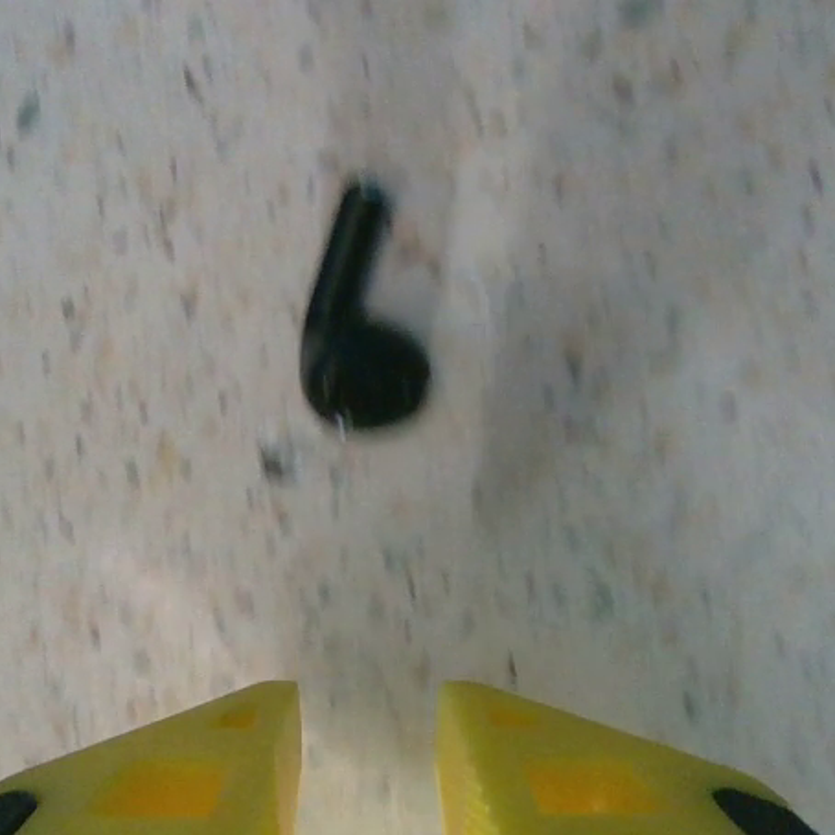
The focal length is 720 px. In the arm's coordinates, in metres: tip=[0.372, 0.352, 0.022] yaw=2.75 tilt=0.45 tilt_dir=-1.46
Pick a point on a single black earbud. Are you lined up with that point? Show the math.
Single black earbud: pixel (357, 335)
Where the gripper would land: (381, 687)
Gap right in the picture ≈ -0.001 m
Gap up in the picture ≈ 0.049 m
Picture right, in the arm's axes = (cos(yaw), sin(yaw)) = (cos(2.75), sin(2.75)) = (-0.924, 0.382)
Picture up, in the arm's axes = (-sin(yaw), cos(yaw)) = (-0.382, -0.924)
Move = gap right × picture right + gap up × picture up = -0.001 × (-0.924, 0.382) + 0.049 × (-0.382, -0.924) = (-0.018, -0.046) m
Goal = tip + move = (0.372, 0.352) + (-0.018, -0.046) = (0.354, 0.306) m
Length of the move = √((-0.018)² + (-0.046)²) = 0.049 m
Lined up (within 0.02 m)? 0.049 ≥ 0.02, so no
